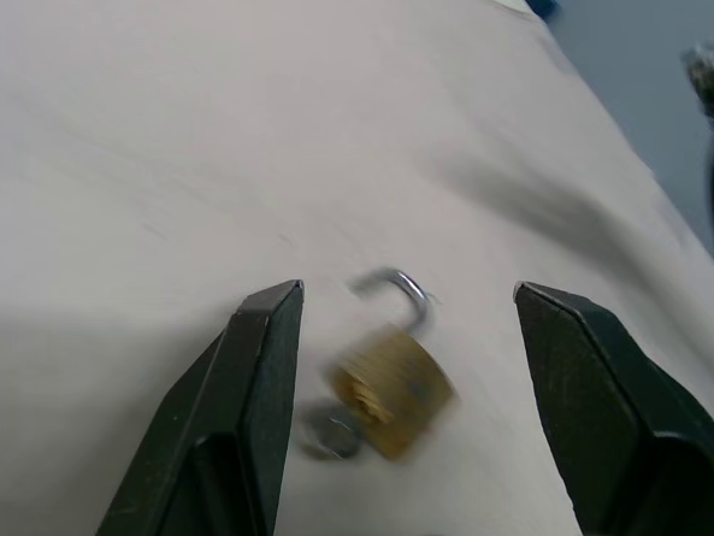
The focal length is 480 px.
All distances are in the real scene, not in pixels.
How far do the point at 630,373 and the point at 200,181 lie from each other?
102 millimetres

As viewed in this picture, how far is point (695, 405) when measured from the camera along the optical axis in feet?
0.207

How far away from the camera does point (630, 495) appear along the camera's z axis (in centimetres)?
6.3

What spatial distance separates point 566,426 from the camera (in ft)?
0.252

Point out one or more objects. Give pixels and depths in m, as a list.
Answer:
- small gold-coloured brass padlock [391,388]: 0.106 m

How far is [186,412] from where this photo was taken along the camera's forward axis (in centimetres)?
6.4

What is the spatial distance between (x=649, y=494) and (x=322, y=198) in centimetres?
10.7

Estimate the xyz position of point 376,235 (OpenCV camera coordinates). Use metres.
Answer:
(0.006, -0.010, 0.146)

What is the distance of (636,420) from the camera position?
6.0 cm

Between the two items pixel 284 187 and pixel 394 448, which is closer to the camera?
pixel 394 448

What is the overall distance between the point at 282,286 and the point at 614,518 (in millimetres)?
69

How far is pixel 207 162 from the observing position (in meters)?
0.125

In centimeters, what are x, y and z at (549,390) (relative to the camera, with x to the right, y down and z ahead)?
(3.4, 2.2, 8.4)

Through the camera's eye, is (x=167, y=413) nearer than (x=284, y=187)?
Yes

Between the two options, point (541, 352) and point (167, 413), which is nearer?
point (167, 413)

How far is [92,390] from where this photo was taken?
82 millimetres

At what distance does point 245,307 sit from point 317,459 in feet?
0.119

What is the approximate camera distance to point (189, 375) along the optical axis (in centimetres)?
7.1
